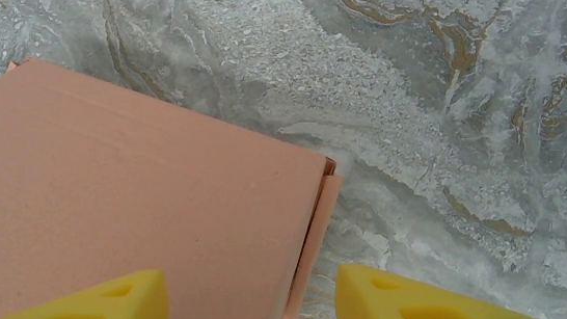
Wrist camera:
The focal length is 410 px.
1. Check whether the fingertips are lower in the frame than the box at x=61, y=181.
yes
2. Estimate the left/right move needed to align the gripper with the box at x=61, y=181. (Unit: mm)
62 left
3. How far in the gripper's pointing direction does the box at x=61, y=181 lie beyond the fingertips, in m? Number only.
0.045
